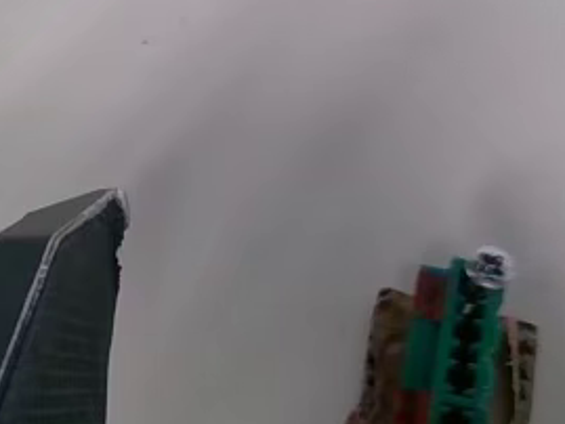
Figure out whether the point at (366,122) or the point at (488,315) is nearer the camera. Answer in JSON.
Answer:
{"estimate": "point at (488,315)"}
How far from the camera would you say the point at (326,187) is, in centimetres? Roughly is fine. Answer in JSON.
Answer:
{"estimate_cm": 15}
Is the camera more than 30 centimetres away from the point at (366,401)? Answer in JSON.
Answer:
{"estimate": false}
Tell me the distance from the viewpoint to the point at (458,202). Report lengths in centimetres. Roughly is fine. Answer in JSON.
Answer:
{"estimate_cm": 15}
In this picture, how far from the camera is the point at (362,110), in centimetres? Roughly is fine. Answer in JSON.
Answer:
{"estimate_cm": 16}
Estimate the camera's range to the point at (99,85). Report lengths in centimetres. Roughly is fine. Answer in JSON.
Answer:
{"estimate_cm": 16}
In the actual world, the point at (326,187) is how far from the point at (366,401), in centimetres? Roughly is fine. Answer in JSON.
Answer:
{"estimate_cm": 4}
